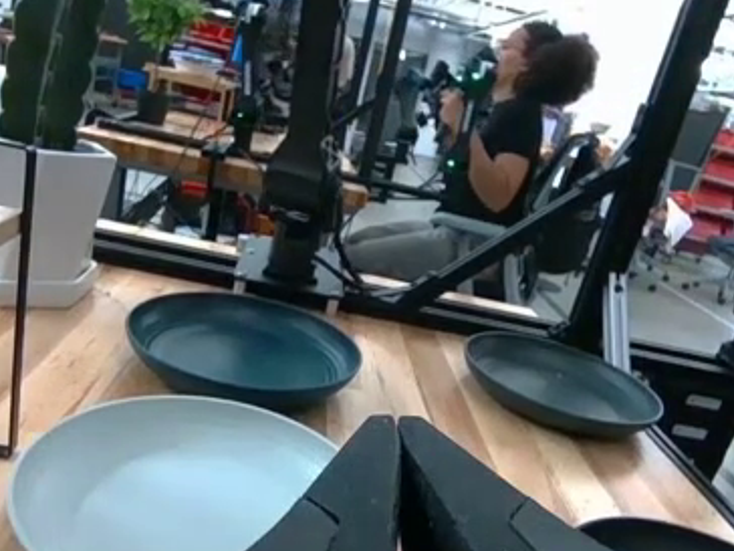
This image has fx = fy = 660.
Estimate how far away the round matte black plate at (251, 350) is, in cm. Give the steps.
Physical span ~ 19.8 cm
Edge pixels: (128, 328), (356, 370)
Span in the image = sqrt((356 - 128)**2 + (370 - 328)**2) = 232 px
Depth = focal length * physical span / span in the image = 660 * 19.8 / 232 = 56.3 cm
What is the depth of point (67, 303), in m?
0.619
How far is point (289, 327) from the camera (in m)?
0.652
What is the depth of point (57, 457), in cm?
37.2
